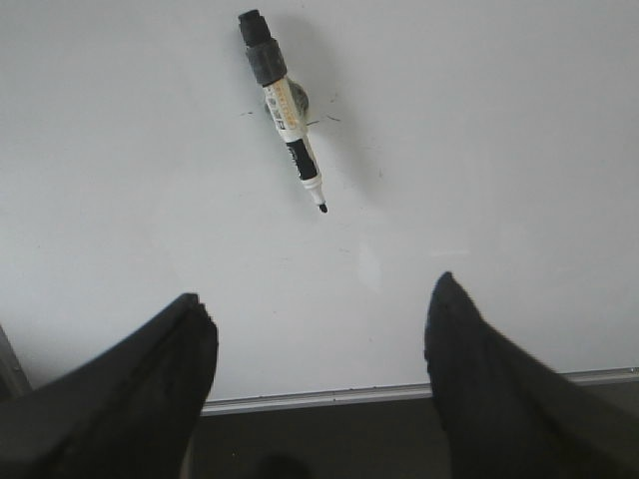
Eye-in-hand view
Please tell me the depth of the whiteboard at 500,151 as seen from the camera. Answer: About 35.3 cm.
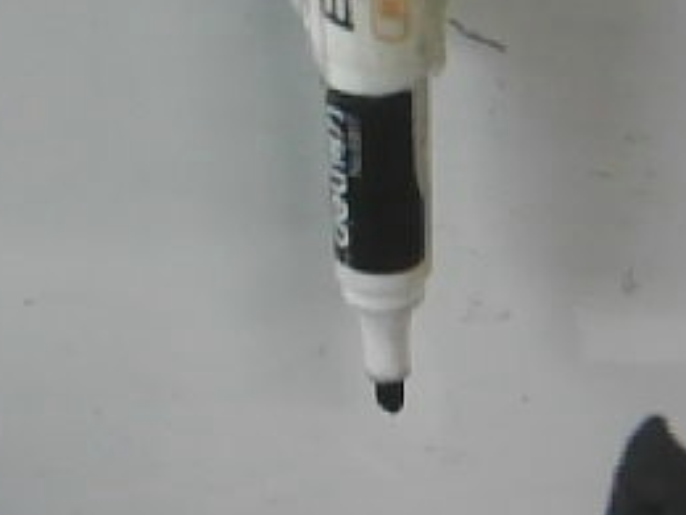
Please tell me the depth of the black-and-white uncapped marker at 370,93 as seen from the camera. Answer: About 17.9 cm.
